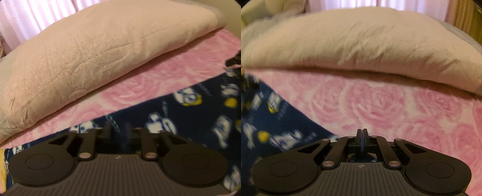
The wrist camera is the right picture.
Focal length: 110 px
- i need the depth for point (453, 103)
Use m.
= 0.191
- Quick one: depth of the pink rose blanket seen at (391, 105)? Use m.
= 0.196
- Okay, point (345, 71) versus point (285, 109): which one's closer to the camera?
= point (285, 109)
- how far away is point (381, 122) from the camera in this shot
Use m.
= 0.177
